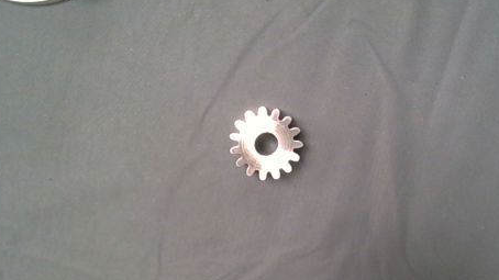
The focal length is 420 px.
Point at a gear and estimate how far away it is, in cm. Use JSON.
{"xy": [259, 124], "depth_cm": 29.3}
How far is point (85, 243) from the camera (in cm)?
33.0
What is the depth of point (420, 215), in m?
0.335
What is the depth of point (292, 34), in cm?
31.1
